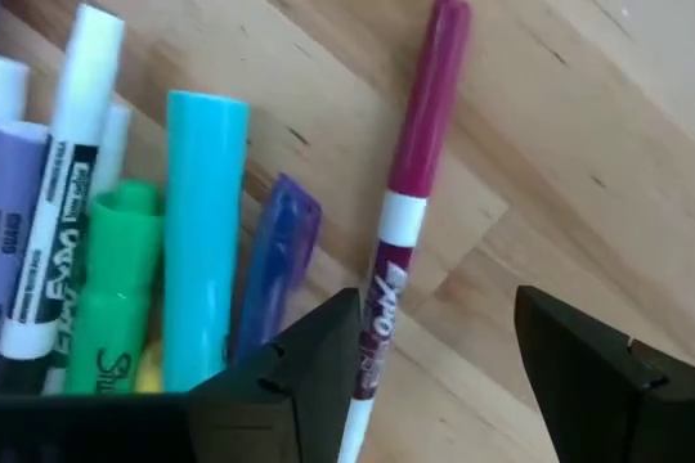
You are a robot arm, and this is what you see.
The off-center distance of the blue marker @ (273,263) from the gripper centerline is 4.5 centimetres left.
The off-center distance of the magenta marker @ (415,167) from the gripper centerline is 0.7 centimetres left.
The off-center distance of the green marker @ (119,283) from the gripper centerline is 8.4 centimetres left.
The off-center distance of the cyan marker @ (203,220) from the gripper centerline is 5.9 centimetres left.
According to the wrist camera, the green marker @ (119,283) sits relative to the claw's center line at 0.6 centimetres up.
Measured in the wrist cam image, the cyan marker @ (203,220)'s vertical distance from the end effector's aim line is 2.3 centimetres up.
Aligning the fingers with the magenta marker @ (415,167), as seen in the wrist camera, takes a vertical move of 3.3 centimetres up.
